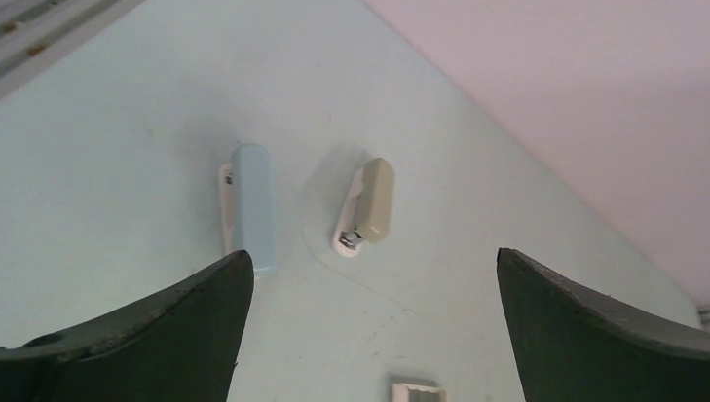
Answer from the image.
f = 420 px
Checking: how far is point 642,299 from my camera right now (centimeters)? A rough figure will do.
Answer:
Depth: 72 centimeters.
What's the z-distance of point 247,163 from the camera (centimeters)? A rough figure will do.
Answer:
It's about 33 centimeters away.
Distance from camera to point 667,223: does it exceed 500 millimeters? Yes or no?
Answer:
Yes.
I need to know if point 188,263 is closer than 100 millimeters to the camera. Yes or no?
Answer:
No.
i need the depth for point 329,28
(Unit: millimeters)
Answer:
I'd say 540 millimeters.
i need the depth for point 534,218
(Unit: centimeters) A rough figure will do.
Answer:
Roughly 63 centimeters.
